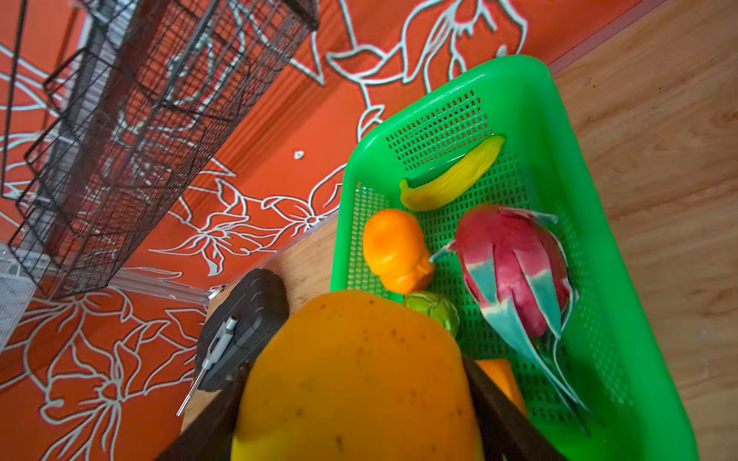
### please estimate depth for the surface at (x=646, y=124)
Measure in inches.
10.1

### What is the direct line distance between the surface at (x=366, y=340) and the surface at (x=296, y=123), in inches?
15.5

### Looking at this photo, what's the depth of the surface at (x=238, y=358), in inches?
19.7

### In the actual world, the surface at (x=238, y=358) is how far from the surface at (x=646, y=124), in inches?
26.2

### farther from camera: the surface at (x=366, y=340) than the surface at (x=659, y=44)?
No.

